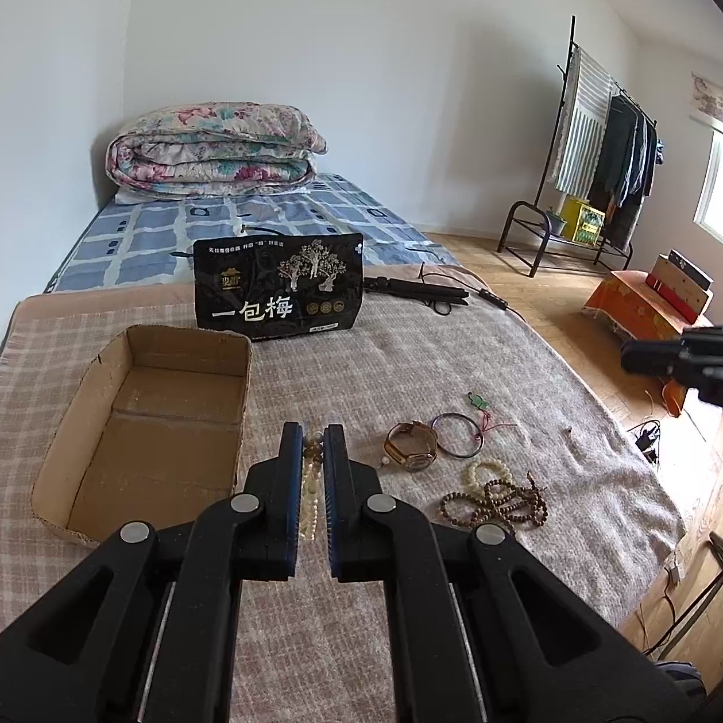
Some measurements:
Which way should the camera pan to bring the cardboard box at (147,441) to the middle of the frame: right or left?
left
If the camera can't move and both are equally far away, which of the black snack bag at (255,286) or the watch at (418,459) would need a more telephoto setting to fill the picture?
the watch
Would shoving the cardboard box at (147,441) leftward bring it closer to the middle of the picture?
no
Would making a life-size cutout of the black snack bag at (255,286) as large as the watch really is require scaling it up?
no
